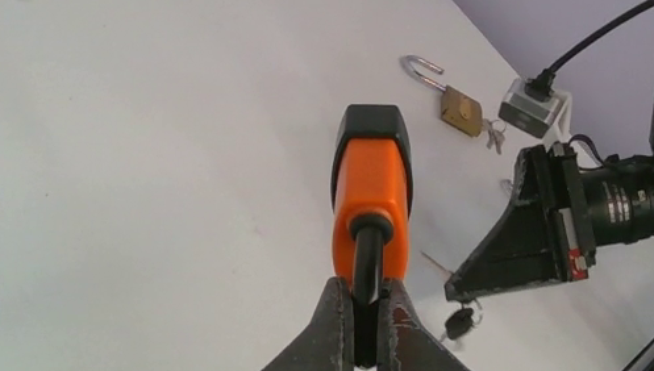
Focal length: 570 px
If you stretched a string from the surface at 137,49 straight to the surface at 8,209, how long would it be?
A. 121 mm
B. 72 mm
C. 43 mm
D. 204 mm
Answer: D
what's the real distance the surface at 41,111 to the surface at 553,117
A. 688 mm
B. 376 mm
Answer: B
How far off is the surface at 488,61 from the surface at 288,187?
A. 489 mm
B. 918 mm
Answer: A
Please tell me the depth of the surface at 137,49 as seen from the camera.
A. 518 mm
B. 278 mm
Answer: A
